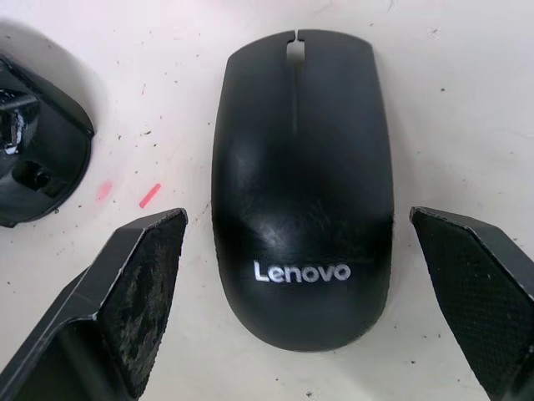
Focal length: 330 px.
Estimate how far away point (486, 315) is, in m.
0.07
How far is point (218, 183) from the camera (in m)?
0.11
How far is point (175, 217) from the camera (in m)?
0.10
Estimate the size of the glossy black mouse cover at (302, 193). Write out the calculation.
Actual size ≈ 11.1 cm
Endpoints: (302, 31), (302, 350)
Size in the image = 350 − 31 = 319 px
